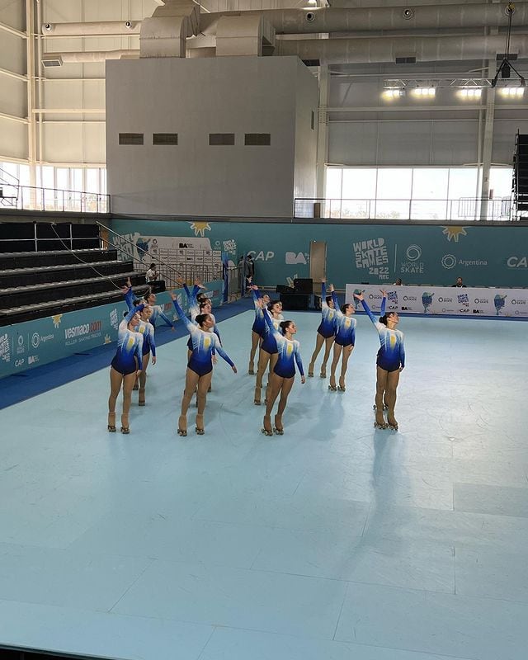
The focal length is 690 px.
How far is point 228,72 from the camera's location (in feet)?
103

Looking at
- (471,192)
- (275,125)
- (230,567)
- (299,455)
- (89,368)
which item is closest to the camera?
(230,567)

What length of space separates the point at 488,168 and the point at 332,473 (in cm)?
3111

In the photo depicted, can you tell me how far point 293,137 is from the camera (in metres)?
31.5

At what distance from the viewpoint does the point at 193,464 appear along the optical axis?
9.95 meters

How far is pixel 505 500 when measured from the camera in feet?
29.1

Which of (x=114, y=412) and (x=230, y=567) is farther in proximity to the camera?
(x=114, y=412)

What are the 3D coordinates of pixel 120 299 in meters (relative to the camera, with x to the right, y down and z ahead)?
(-4.80, -1.04, 23.11)

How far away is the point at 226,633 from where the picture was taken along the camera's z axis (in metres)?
5.75

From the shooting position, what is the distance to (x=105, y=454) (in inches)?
407

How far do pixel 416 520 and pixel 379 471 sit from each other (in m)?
1.68

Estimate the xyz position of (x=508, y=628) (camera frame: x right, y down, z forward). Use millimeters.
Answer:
(2082, 2539, 5867)

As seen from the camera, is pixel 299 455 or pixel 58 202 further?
pixel 58 202

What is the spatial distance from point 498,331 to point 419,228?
911 centimetres

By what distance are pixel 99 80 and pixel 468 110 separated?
70.3ft

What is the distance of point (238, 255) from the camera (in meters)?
33.1

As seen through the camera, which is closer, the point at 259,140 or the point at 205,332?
the point at 205,332

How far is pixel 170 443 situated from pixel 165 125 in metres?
24.6

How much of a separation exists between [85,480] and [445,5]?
27708 millimetres

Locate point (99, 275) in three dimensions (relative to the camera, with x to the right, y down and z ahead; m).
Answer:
(-5.91, -1.94, 24.75)

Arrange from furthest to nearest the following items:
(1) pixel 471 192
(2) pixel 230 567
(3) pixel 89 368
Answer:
(1) pixel 471 192
(3) pixel 89 368
(2) pixel 230 567

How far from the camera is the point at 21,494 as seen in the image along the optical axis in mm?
8734

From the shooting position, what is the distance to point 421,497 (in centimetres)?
895
